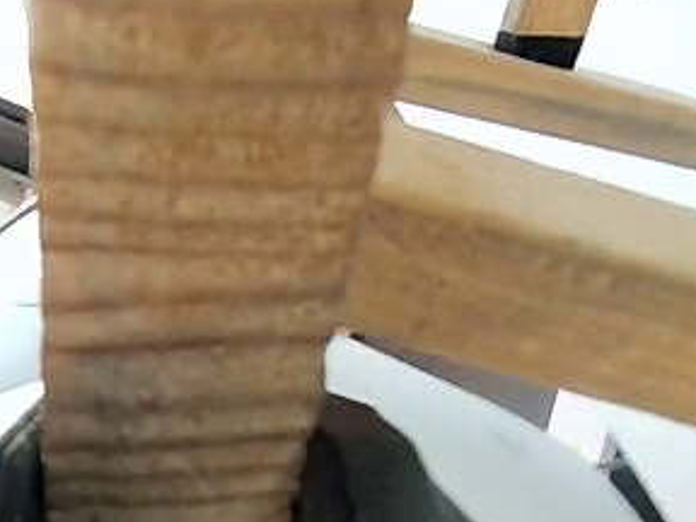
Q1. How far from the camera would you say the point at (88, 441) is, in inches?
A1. 2.9 in

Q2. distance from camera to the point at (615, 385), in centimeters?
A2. 11.3 cm

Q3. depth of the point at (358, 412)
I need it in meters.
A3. 0.084 m

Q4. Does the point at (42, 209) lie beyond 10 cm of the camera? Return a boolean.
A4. False

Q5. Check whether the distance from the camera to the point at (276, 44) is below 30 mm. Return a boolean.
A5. False

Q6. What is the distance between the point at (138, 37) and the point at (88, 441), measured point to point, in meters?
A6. 0.041 m

